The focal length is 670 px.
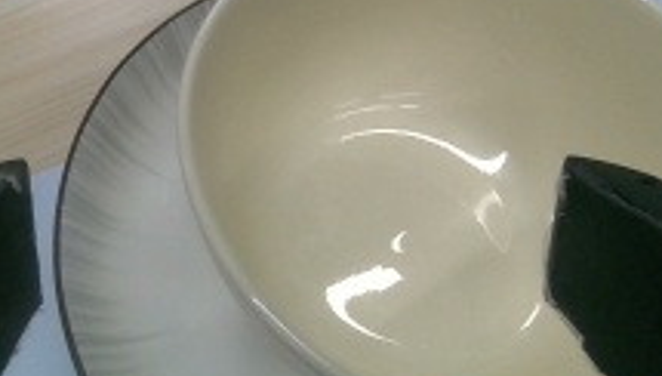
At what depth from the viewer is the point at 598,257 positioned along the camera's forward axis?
9.3 centimetres

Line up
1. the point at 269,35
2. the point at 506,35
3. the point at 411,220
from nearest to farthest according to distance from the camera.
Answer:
1. the point at 269,35
2. the point at 506,35
3. the point at 411,220

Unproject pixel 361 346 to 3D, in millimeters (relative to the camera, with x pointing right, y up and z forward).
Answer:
(7, -42, 183)

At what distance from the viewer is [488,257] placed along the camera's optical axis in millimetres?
202

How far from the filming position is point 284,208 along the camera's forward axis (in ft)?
0.642

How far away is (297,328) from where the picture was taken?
0.596ft

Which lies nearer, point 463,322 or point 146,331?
point 146,331

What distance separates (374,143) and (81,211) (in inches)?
3.63

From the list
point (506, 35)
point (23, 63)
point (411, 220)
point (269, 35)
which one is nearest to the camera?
point (269, 35)

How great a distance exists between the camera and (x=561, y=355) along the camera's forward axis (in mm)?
190

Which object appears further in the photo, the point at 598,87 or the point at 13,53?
the point at 13,53

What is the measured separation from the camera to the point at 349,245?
0.644 ft

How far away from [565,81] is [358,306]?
0.261ft

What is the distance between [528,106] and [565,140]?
1.3cm

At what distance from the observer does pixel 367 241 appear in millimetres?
198

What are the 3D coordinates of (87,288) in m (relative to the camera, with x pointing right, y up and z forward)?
(-0.058, -0.024, 0.155)

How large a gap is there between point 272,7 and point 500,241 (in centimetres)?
9.8

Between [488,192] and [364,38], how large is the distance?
6.3cm

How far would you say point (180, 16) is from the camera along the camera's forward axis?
19.2 cm

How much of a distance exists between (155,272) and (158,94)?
0.170 ft

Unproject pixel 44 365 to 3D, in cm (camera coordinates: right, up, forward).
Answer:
(-7.5, -4.7, 16.9)

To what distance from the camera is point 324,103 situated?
0.657 ft

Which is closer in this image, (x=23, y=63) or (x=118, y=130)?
(x=118, y=130)
